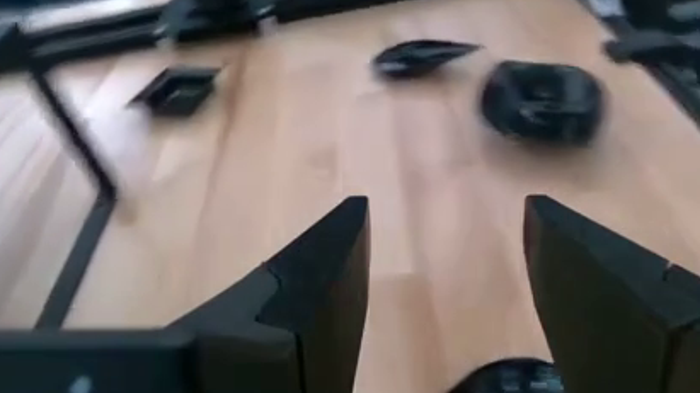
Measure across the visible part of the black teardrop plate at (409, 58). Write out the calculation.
True span ≈ 8.8 cm
Opposite edges: (373, 65), (476, 50)
Span in pixels = √((476 - 373)² + (65 - 50)²) = 104 px
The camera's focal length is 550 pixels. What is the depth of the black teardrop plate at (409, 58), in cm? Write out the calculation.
Distance = focal length × true span / span in pixels = 550 × 8.8 / 104 = 46.5 cm
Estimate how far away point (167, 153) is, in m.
0.428
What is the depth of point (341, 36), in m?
0.546
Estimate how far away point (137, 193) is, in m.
0.394
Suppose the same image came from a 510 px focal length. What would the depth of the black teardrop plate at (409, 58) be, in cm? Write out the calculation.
Distance = focal length × true span / span in pixels = 510 × 8.8 / 104 = 43.2 cm
